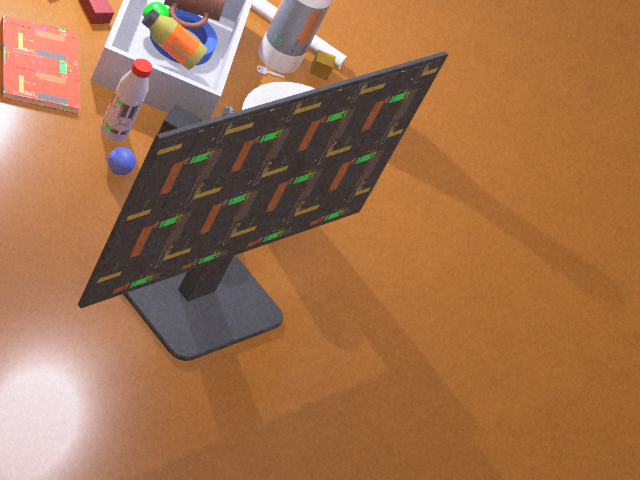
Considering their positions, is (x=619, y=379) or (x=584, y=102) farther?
(x=584, y=102)

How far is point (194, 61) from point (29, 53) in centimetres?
27.1

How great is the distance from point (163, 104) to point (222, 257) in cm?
43.2

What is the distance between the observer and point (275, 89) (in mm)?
3806

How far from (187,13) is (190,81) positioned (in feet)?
0.76

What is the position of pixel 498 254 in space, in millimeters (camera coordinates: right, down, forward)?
(293, 24, 3763)

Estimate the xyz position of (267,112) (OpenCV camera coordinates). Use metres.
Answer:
(-0.071, -0.172, 3.086)

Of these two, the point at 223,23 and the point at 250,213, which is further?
the point at 223,23

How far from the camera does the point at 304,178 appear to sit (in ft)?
10.88

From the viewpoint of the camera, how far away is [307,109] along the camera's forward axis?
3155mm

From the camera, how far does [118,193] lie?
352.1cm

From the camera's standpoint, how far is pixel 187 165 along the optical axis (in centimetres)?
305.4

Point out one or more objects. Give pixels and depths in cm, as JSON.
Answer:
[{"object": "ball", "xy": [121, 161], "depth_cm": 351.9}, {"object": "bottle", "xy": [127, 101], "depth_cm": 354.1}]

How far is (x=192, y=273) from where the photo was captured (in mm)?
3378

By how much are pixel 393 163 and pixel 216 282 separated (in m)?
0.53

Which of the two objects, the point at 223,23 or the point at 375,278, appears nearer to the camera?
the point at 375,278

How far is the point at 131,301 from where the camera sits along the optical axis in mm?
3364

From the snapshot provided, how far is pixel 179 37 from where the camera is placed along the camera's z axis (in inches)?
146.17
